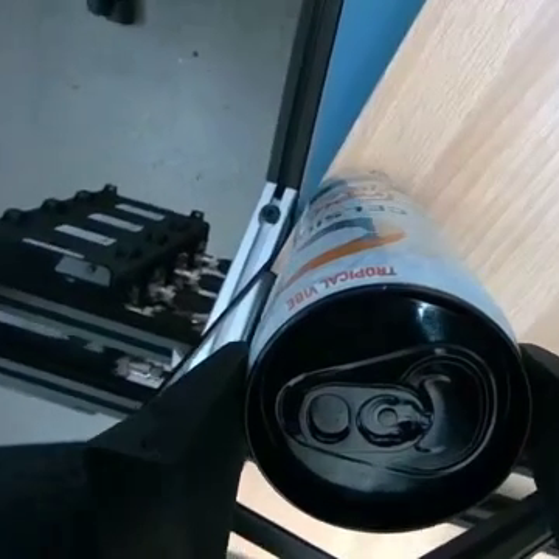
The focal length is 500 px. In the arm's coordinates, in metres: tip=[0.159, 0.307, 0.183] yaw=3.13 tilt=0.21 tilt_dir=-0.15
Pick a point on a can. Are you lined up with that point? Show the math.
Can: at (388, 406)
Where the gripper would land: (390, 365)
Offset right in the image ≈ 0.002 m
Offset up in the image ≈ 0.002 m
Image right, in the arm's axes = (cos(yaw), sin(yaw)) = (cos(3.13), sin(3.13)) = (-1.000, 0.012)
Image up, in the arm's axes = (-sin(yaw), cos(yaw)) = (-0.012, -1.000)
Move = offset right × image right + offset up × image up = 0.002 × (-1.000, 0.012) + 0.002 × (-0.012, -1.000) = (-0.002, -0.002) m
Target = tip + move = (0.159, 0.307) + (-0.002, -0.002) = (0.157, 0.305) m
Length of the move = √((-0.002)² + (-0.002)²) = 0.003 m
Lined up (within 0.02 m)? 0.003 < 0.02, so yes
